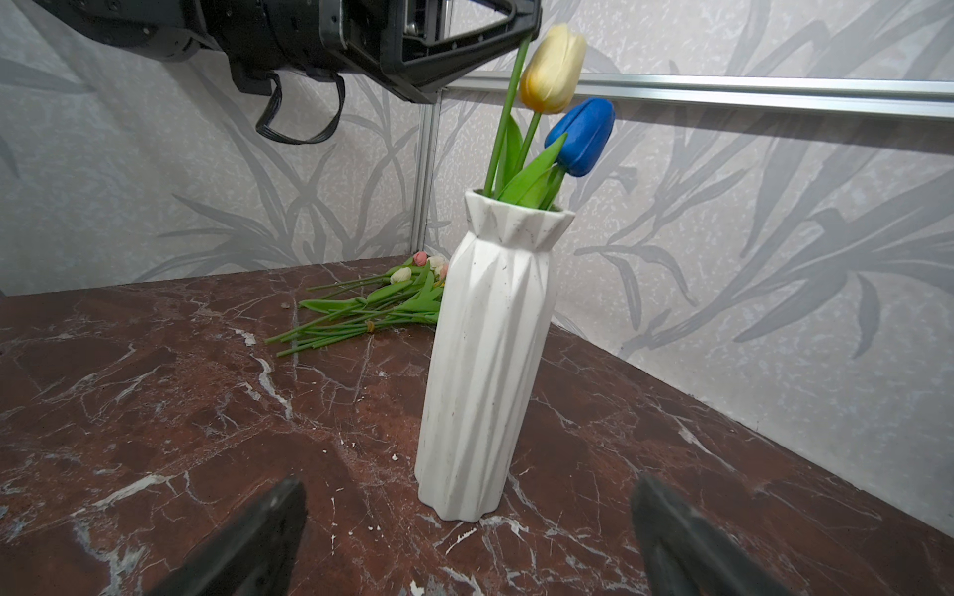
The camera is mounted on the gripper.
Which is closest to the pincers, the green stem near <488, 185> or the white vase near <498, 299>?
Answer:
Looks like the white vase.
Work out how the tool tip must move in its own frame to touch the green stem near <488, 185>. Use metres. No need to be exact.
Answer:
The gripper should go 0.02 m to the right, 0.05 m up and 0.15 m forward.
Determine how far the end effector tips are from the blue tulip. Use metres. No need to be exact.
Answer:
That's about 0.19 m.
